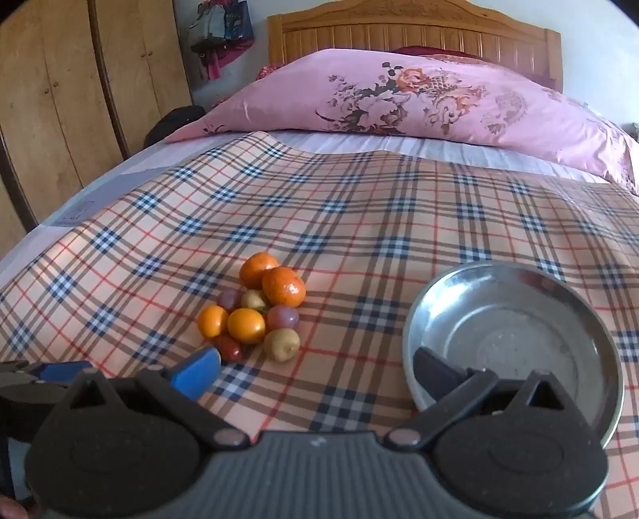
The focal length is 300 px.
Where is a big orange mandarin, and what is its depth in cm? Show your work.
Position in the image: (282, 285)
Endpoints: (262, 284), (305, 288)
Span in the image = √((305 − 262)² + (288 − 284)²) = 43 px
Real span ≈ 4.1 cm
Distance = focal length × real span ÷ span in the image = 300 × 4.1 ÷ 43 = 28.6 cm
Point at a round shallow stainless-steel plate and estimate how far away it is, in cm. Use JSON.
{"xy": [511, 319], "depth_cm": 24.0}
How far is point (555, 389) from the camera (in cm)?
6.2
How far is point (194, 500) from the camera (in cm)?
3.7
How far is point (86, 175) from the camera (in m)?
1.302
